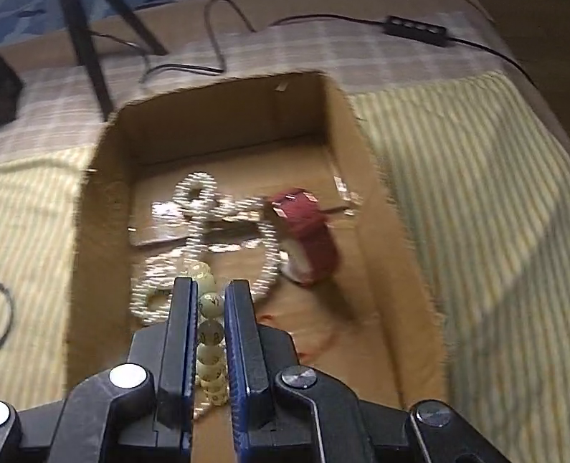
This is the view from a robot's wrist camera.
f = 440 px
### What's the depth of the point at (205,304) in this frame, in cm? A rough figure will do. Format: JSON
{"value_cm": 13}

### Let me know whether the point at (354,282) is farther from the camera than 12 centimetres. Format: JSON
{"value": true}

### Tell me which of the point at (561,248) and the point at (535,442) is more distant from the lens. Format: JSON
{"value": "point at (561,248)"}

